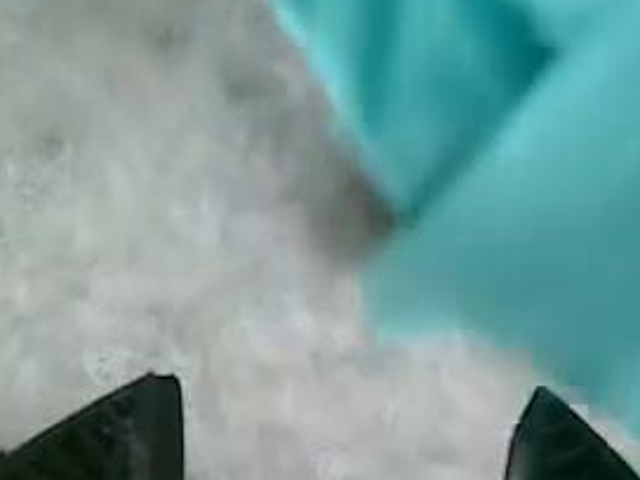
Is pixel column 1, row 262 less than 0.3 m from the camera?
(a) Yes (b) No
a
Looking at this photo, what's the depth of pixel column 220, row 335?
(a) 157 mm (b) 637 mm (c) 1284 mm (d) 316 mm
a
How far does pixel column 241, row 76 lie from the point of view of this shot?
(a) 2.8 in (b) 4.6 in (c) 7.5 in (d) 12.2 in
b
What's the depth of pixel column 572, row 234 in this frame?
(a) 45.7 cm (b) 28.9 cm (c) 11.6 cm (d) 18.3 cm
c
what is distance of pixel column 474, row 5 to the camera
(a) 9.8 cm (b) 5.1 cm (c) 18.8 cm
a
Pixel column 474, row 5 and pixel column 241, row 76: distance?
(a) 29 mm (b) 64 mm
a
